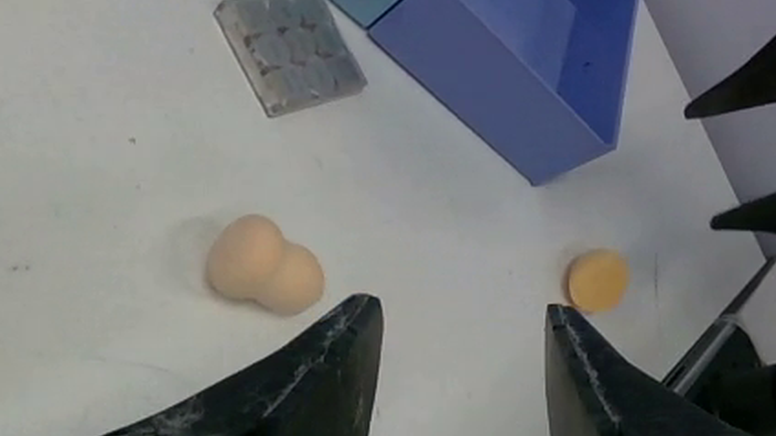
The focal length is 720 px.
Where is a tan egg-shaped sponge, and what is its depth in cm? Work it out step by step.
Position in the image: (599, 275)
Opposite edges: (597, 250), (597, 312)
Size in the image = 312 - 250 = 62 px
Actual size: about 4.5 cm
Distance = focal length * actual size / size in the image = 720 * 4.5 / 62 = 52.3 cm
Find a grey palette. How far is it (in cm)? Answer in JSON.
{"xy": [286, 39], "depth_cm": 39.9}
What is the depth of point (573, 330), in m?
0.121
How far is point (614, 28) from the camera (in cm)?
58.0
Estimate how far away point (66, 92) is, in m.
0.315
